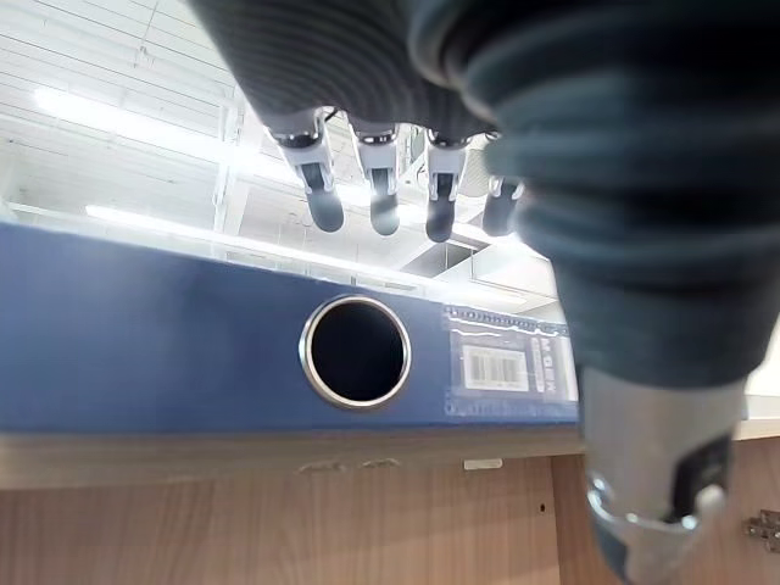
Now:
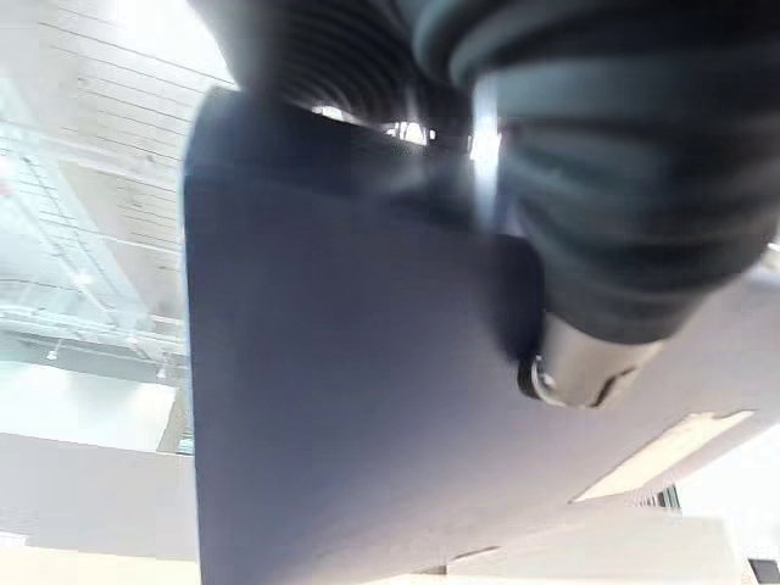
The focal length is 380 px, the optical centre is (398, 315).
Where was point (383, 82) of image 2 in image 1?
on the gripper
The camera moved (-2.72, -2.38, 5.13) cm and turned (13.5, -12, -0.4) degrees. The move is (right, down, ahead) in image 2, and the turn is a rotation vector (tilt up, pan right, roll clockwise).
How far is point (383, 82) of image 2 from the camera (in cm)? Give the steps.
Same point in image 1: it moves with the camera, so can't triangulate
Depth ≈ 7.0 cm
